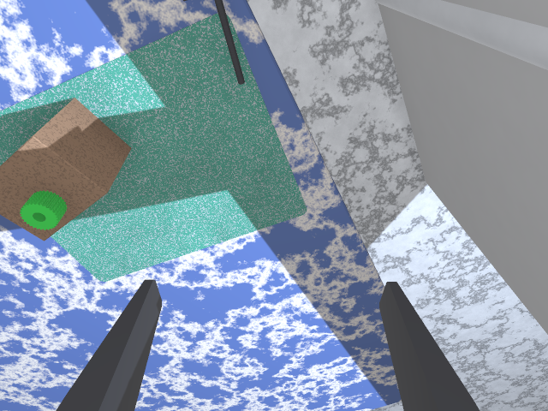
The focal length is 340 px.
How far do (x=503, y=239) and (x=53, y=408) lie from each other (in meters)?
1.05

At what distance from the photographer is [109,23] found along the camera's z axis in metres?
0.29

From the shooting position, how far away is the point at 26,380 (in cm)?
62.3

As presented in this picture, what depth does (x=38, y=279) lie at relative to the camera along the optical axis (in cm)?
46.9

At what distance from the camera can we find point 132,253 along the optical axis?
1.481 feet

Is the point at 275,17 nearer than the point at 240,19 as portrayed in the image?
No

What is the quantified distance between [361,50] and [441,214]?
0.78 meters

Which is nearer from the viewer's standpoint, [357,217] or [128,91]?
[128,91]

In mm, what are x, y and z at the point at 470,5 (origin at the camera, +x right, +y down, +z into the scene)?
(294, -299, 506)

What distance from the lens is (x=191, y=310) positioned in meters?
0.54

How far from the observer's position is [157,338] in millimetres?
577

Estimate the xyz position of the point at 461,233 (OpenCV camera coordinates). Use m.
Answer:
(0.821, 0.122, 1.477)

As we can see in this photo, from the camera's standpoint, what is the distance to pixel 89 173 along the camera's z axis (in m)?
0.29

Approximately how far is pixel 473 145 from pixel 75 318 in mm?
817

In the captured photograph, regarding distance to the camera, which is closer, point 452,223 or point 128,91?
point 128,91

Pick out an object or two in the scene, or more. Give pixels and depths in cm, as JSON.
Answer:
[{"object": "hex key", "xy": [229, 40], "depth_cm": 30.0}, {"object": "box", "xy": [62, 165], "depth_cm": 27.4}, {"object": "gear", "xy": [44, 210], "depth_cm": 27.6}]

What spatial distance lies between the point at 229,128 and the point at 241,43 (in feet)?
0.28

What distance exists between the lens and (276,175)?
0.40 metres
